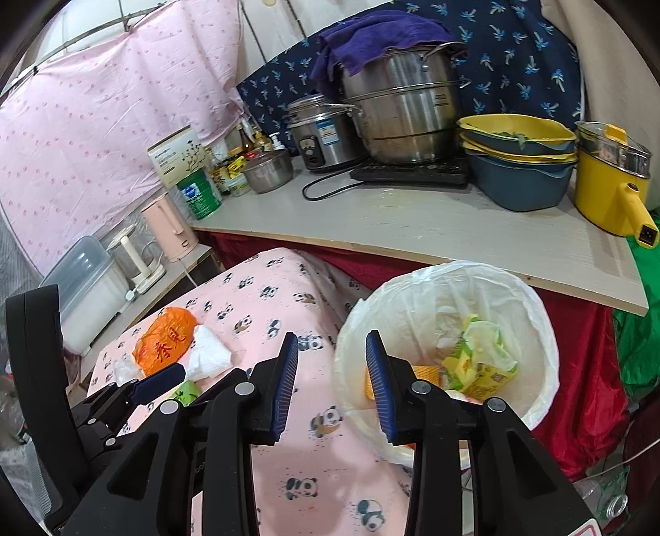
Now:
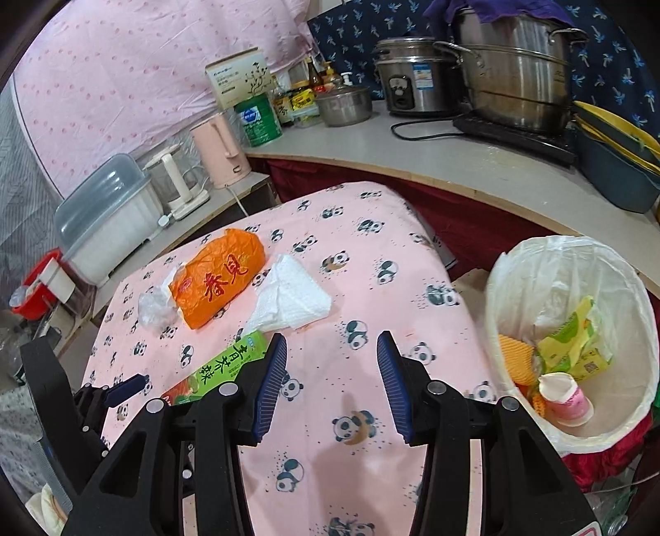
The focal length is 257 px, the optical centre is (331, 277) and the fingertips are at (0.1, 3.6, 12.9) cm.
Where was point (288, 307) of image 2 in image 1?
[205, 362]
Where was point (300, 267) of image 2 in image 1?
[210, 333]
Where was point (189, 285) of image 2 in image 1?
[145, 352]
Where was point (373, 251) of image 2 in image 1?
[267, 313]
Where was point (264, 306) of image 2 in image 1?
[192, 363]
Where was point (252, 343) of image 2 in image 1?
[186, 389]
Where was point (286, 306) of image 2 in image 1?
[203, 362]
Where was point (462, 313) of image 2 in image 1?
[323, 354]
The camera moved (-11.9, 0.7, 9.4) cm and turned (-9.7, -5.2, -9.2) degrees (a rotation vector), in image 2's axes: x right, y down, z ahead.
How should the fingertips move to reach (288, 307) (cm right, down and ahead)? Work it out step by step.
Same point in image 1: (205, 362)
Lens distortion: too large to triangulate
Estimated depth ≈ 25.2 cm
Right of the camera = (x − centre x) × depth / focal length = (288 − 331) × 25.2 / 257 = -4.2 cm
Down from the camera = (y − centre y) × depth / focal length = (307 − 277) × 25.2 / 257 = 2.9 cm
From the fingertips = (right, down, depth) − fingertips = (-4.2, 2.9, 25.2) − (0.1, 3.6, 12.9) = (-4.3, -0.7, 12.3) cm
Between the fingers? no
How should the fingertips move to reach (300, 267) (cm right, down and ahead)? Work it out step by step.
Same point in image 1: (210, 333)
Lens distortion: too large to triangulate
Estimated depth ≈ 26.8 cm
Right of the camera = (x − centre x) × depth / focal length = (300 − 331) × 26.8 / 257 = -3.2 cm
Down from the camera = (y − centre y) × depth / focal length = (267 − 277) × 26.8 / 257 = -1.0 cm
From the fingertips = (right, down, depth) − fingertips = (-3.2, -1.0, 26.8) − (0.1, 3.6, 12.9) = (-3.3, -4.6, 13.9) cm
Between the fingers? no
